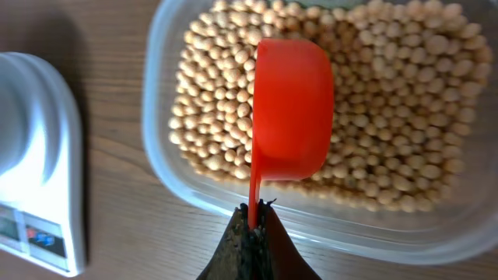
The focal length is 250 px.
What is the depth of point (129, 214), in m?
0.241
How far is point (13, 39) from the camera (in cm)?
27.8
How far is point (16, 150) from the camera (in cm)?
21.5
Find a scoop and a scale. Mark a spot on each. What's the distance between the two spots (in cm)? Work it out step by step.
Scoop: at (292, 108), depth: about 9.0 cm
Scale: at (40, 125), depth: about 21.6 cm
Difference in the image plane: about 19.4 cm
Depth difference = 21.6 - 9.0 = 12.6 cm
Total distance = sqrt(difference in the image plane^2 + depth difference^2) = sqrt(19.4^2 + 12.6^2) = 23.1 cm
